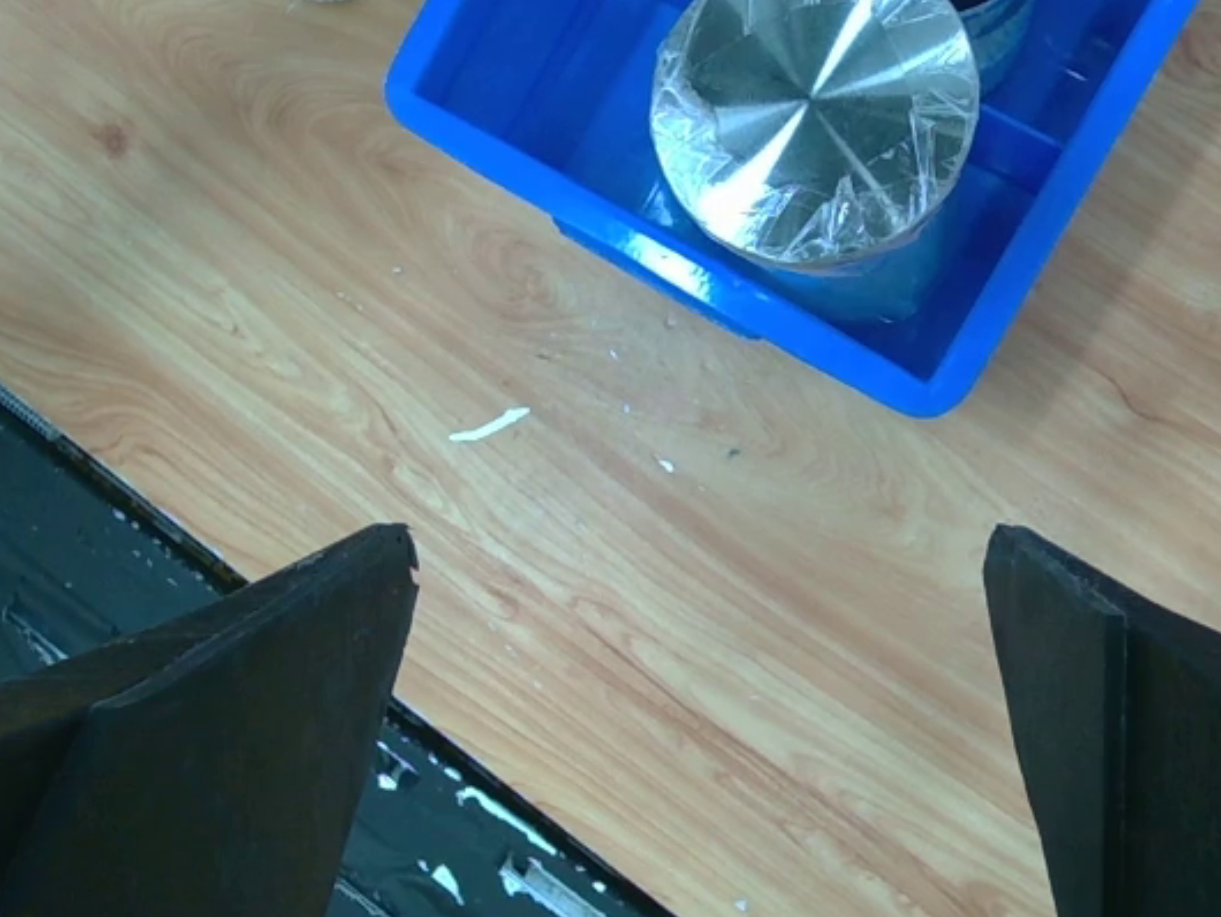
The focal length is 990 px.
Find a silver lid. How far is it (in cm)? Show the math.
Location: (814, 100)
Edge pixels: (654, 146), (973, 62)
Apparent span = √((973 − 654)² + (146 − 62)²) = 330 px
Actual span ≈ 6.7 cm
Depth = focal length × actual span / apparent span = 990 × 6.7 / 330 = 20.1 cm
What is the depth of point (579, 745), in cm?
37.5
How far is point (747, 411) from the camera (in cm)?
36.7
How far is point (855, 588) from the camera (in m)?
0.359
